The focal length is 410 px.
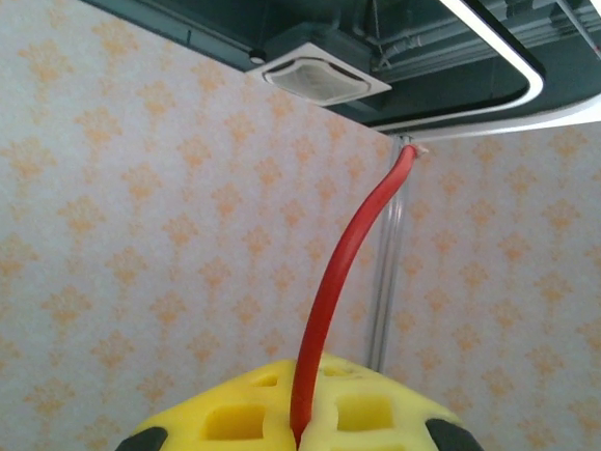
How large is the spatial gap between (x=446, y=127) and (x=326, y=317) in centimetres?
382.3

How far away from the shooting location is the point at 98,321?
1.875 ft

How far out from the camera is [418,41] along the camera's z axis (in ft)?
9.92

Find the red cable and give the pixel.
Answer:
(333, 284)

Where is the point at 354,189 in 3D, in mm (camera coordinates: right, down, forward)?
(115, -78, 873)

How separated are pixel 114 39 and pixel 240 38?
10.433 feet

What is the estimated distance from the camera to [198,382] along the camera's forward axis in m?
0.68

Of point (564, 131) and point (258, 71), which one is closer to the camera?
point (564, 131)

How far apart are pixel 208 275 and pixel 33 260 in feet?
0.81

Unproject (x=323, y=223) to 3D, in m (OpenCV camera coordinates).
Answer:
(0.046, -0.004, 0.826)

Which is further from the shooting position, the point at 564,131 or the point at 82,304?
the point at 564,131

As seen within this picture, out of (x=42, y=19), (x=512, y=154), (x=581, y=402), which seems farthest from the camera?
(x=512, y=154)

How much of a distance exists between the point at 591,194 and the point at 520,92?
2698 mm

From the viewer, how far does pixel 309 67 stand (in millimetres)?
3286

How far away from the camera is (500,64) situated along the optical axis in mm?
3139

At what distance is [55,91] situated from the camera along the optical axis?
1.708ft

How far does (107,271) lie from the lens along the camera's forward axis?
22.65 inches

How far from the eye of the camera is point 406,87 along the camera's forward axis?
376.2 centimetres
